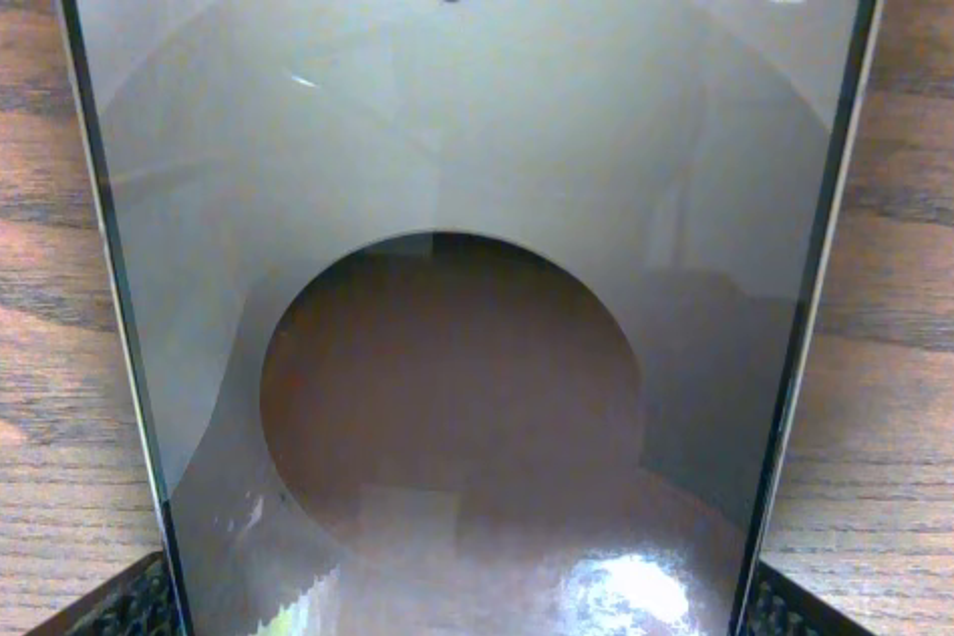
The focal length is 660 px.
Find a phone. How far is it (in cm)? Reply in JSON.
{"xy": [465, 210], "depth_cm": 7.2}
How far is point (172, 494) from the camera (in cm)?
8.9
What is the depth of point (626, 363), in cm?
7.8
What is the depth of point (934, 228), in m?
0.08
